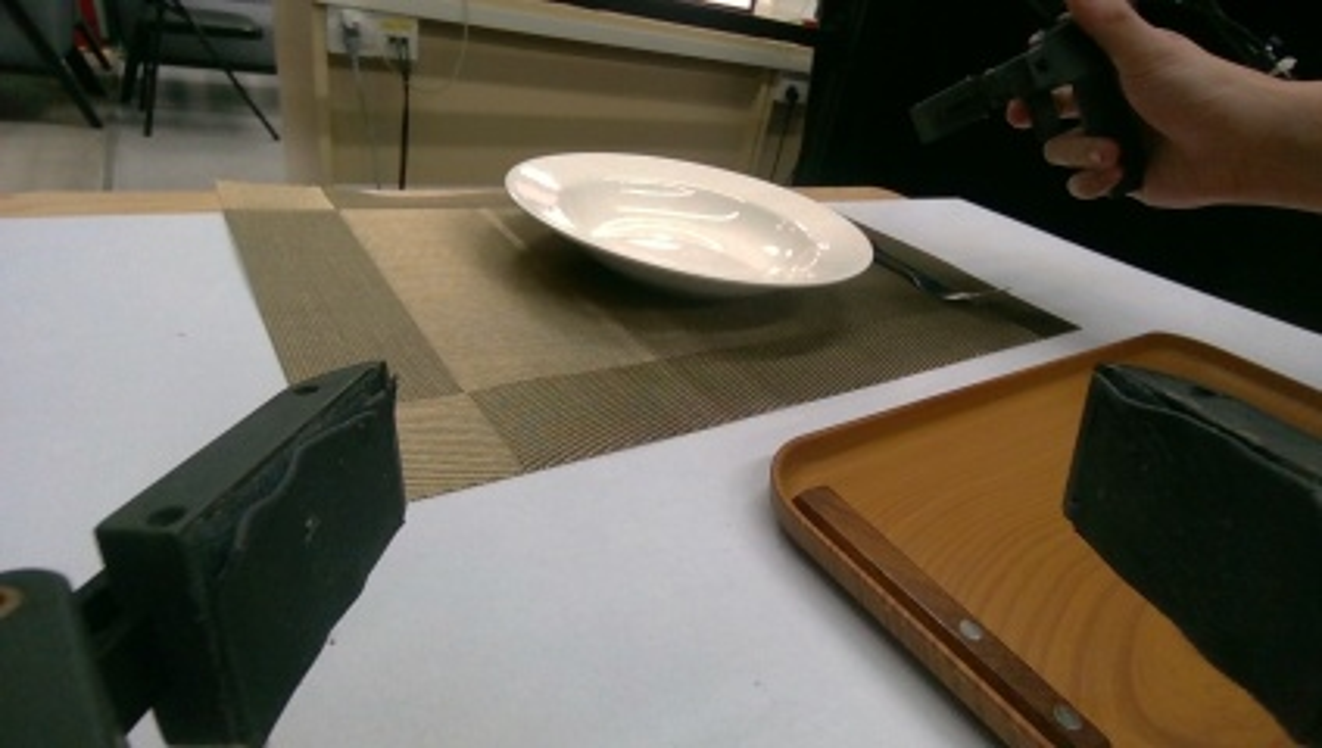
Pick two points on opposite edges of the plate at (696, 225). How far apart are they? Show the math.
Real span ≈ 19.7 cm
Opposite edges: (509, 191), (867, 263)
Span in pixels = sqrt((867 - 509)^2 + (263 - 191)^2) = 365 px
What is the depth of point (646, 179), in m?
0.461
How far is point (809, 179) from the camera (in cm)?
174.0
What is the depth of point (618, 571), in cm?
19.3
